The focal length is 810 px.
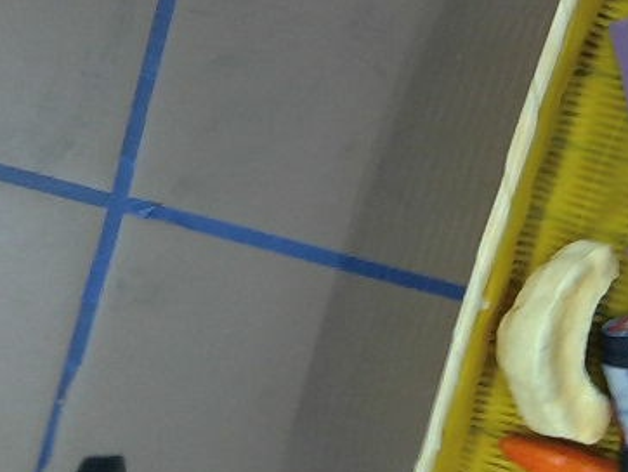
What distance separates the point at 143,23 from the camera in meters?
0.455

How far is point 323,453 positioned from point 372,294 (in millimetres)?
103

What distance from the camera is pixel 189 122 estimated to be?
0.466 m

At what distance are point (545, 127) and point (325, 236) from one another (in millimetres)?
140

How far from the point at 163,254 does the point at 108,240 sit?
0.034 metres

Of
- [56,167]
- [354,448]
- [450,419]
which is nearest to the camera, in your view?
[450,419]

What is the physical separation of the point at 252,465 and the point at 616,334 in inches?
9.01

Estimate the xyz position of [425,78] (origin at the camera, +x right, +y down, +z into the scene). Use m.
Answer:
(0.065, -0.092, 0.467)

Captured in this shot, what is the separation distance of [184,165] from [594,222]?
24.4cm

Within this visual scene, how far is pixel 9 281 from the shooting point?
0.478m

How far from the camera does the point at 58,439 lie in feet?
1.624

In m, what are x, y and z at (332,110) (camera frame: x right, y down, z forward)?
(0.011, -0.074, 0.468)

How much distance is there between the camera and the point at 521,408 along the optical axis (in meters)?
0.456

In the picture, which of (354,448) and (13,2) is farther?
(354,448)

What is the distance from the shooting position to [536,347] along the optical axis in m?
0.434

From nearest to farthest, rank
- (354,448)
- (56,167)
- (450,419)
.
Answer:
(450,419), (56,167), (354,448)

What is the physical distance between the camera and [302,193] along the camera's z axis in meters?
0.475

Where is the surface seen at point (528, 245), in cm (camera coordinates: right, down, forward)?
(12.7, 0.5, 48.1)

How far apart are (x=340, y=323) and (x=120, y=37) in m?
0.213

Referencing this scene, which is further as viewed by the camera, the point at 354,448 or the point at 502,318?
the point at 354,448

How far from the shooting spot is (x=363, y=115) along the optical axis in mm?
469

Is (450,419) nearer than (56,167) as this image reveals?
Yes

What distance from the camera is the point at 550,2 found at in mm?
462
